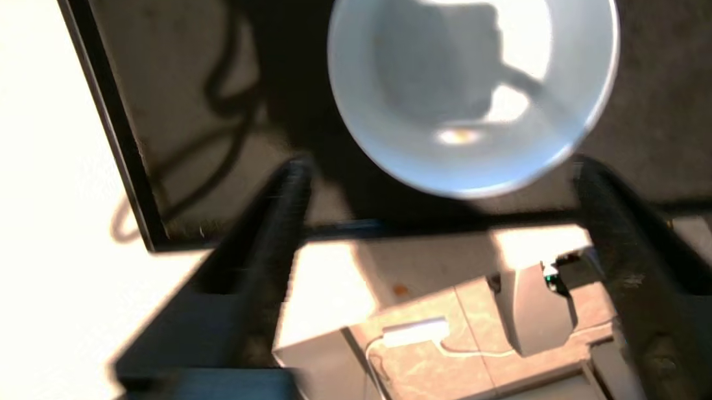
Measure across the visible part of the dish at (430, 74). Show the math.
Actual size ≈ 12.2 cm
Edge pixels: (329, 74), (615, 74)
Size in pixels = 615 - 329 = 286 px
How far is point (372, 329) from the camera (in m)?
1.52
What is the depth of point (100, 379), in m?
0.30
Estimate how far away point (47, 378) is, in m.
0.30
